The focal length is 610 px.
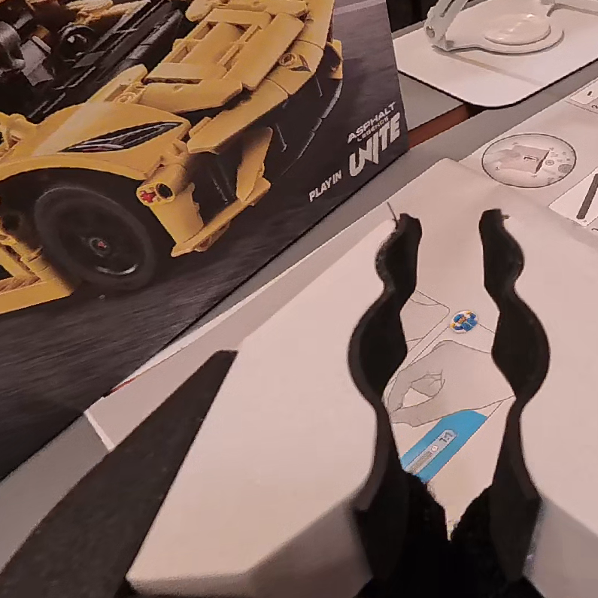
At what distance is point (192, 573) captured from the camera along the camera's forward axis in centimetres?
7.0

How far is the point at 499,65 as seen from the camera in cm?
48.8

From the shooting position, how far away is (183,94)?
0.990 feet

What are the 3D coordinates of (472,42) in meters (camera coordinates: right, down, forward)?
(0.160, -0.233, 0.519)

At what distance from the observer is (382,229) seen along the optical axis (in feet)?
0.416

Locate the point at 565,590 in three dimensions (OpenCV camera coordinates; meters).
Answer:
(0.031, 0.034, 0.065)

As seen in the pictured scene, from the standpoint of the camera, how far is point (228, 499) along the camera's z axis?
0.077 meters

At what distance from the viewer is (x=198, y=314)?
0.357 m

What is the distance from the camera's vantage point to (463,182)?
0.373m

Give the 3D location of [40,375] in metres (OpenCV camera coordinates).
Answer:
(-0.105, 0.033, 0.309)

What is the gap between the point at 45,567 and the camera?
0.074 meters

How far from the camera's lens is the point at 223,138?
1.066 feet
